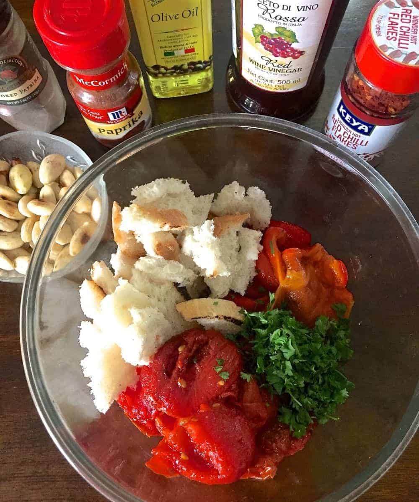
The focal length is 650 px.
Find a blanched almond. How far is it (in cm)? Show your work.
Position in the image: (81, 237)
Endpoints: (70, 253), (93, 221)
Size in pixels = √((93 - 70)² + (253 - 221)²) = 39 px
Actual size ≈ 2.2 cm
Distance = focal length · actual size / size in pixels = 650 · 2.2 / 39 = 36.7 cm
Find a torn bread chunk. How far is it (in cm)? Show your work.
Position in the image: (174, 198)
Endpoints: (133, 188), (209, 208)
Size in pixels = √((209 - 133)² + (208 - 188)²) = 79 px
Actual size ≈ 4.3 cm
Distance = focal length · actual size / size in pixels = 650 · 4.3 / 79 = 35.4 cm
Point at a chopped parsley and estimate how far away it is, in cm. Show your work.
Position in the image: (298, 363)
Endpoints: (262, 312), (337, 418)
Size in pixels = √((337 - 262)² + (418 - 312)²) = 130 px
Actual size ≈ 6.7 cm
Distance = focal length · actual size / size in pixels = 650 · 6.7 / 130 = 33.5 cm
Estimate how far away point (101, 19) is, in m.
0.32
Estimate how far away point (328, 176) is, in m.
0.39
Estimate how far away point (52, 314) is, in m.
0.37
